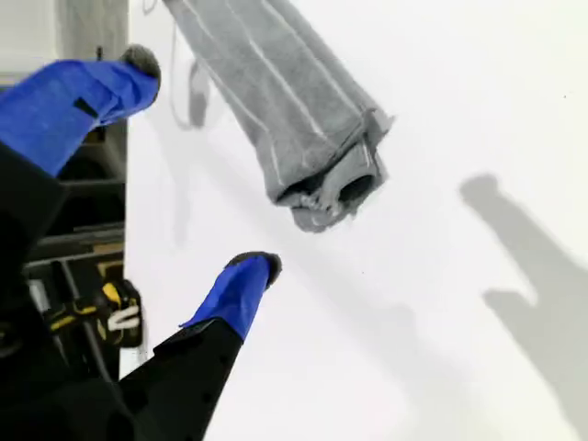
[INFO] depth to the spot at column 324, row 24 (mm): 267
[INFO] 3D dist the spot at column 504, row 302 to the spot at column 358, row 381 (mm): 132
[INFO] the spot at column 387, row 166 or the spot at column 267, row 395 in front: spot at column 387, row 166
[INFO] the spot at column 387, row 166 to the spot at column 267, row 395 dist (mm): 271
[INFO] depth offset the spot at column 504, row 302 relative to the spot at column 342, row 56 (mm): -59
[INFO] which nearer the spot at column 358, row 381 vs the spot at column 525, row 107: spot at column 525, row 107
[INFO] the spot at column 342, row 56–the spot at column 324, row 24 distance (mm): 26
